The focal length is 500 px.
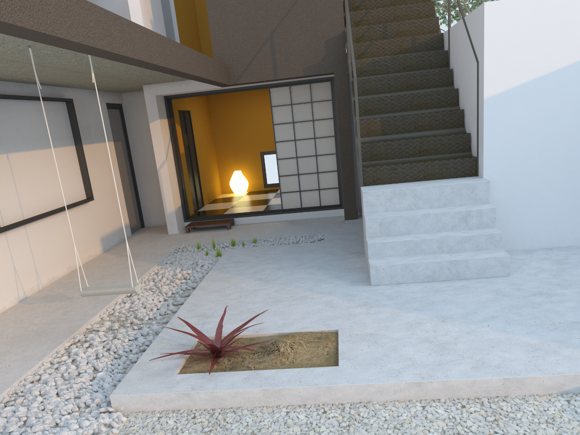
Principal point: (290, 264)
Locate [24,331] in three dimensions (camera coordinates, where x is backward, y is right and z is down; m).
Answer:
(-4.29, -2.28, 0.57)

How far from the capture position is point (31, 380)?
3427mm

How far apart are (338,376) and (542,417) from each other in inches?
41.9

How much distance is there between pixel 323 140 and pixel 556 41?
3.71 metres

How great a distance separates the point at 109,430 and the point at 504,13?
4.48m

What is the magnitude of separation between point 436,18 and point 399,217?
3.09 metres

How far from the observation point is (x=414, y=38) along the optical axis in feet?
19.5

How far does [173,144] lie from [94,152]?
1.21 metres

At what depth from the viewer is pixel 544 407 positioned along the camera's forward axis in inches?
102

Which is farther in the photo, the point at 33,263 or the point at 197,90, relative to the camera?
the point at 197,90

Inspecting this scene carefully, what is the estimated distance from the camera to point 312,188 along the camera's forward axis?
307 inches

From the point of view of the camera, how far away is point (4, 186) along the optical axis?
5.00m

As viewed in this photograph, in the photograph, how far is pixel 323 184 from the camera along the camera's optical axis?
7776 mm

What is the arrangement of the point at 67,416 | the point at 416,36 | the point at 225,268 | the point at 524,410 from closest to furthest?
1. the point at 524,410
2. the point at 67,416
3. the point at 225,268
4. the point at 416,36

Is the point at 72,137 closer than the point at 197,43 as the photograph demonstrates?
Yes

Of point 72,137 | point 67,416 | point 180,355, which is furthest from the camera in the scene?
point 72,137

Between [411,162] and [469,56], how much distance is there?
1155 millimetres

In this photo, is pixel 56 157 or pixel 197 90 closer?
pixel 56 157

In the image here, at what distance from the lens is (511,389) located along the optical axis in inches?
107

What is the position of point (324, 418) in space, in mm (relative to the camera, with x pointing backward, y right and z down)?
(-2702, 185, 829)

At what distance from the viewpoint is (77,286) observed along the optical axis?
5.48m

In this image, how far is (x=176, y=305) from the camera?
4.71 m

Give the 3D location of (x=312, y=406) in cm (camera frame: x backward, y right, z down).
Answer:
(-282, 13, 80)
